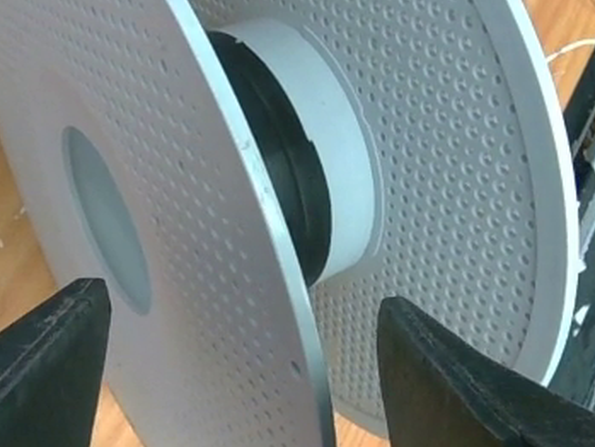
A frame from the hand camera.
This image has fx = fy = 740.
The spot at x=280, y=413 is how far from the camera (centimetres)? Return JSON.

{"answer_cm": 14.2}

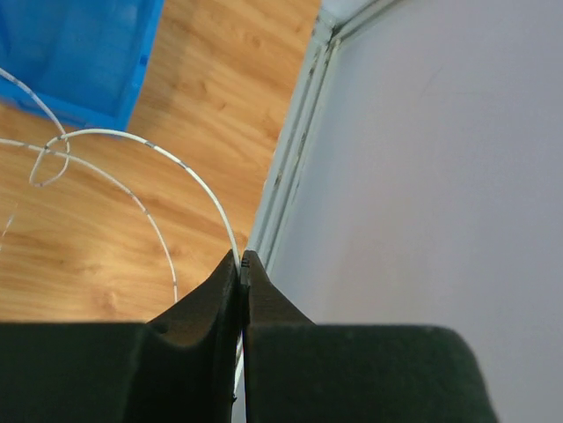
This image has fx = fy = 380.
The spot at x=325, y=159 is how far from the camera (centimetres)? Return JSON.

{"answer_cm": 63.1}

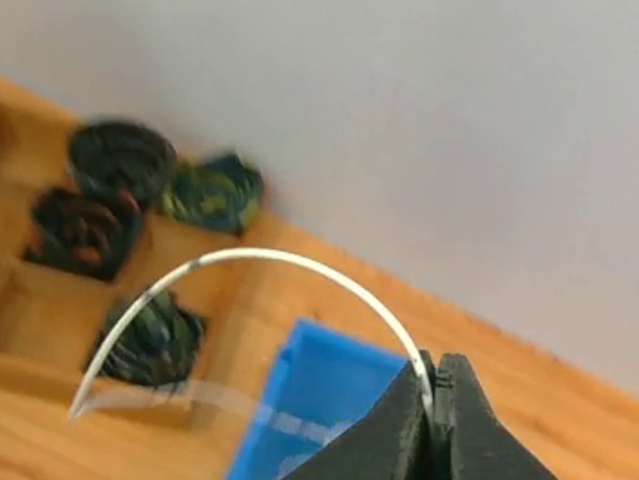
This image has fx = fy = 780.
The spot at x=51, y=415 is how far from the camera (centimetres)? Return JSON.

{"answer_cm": 66.8}

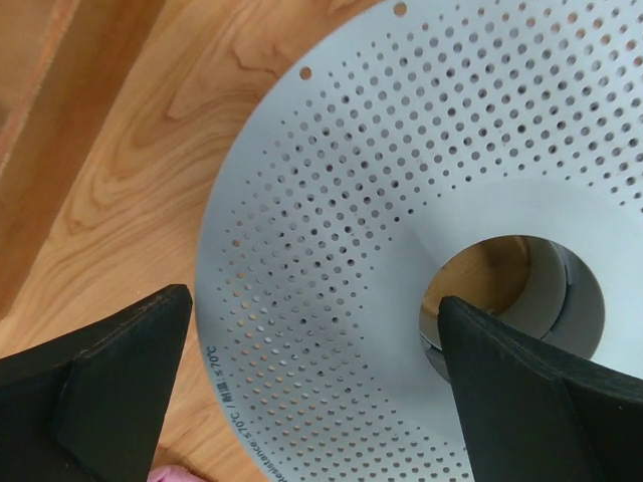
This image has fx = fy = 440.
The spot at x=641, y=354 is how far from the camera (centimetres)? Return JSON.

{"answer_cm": 13.2}

